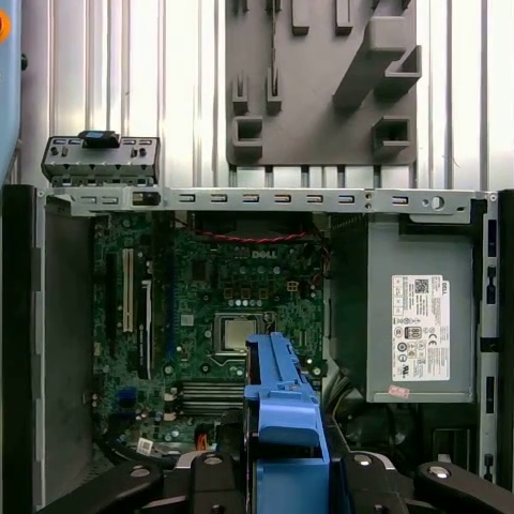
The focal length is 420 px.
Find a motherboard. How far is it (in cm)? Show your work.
Location: (183, 293)
Endpoints: (95, 333), (323, 334)
Size in the image = √((323 - 95)² + (334 - 333)²) = 228 px
True size ≈ 24.0 cm
Depth = focal length × true size / size in the image = 420 × 24.0 / 228 = 44.2 cm
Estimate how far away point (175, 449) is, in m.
0.44
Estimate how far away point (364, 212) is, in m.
0.29
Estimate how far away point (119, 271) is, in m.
0.44
